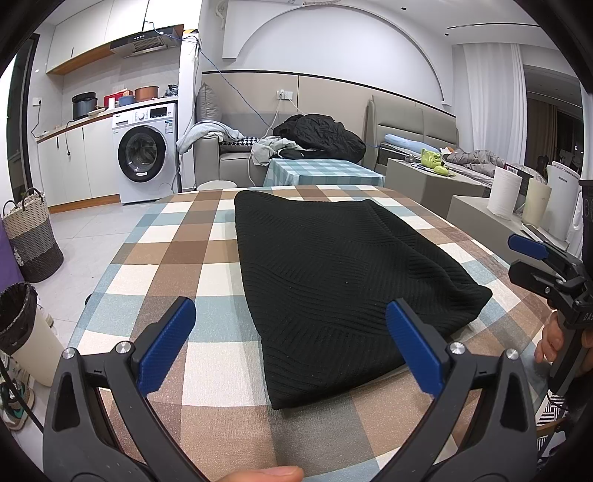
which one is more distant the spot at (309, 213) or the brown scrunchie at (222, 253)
no brown scrunchie in view
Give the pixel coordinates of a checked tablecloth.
(178, 256)
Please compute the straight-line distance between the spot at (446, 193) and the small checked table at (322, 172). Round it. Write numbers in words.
thirty inches
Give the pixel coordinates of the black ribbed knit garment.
(334, 274)
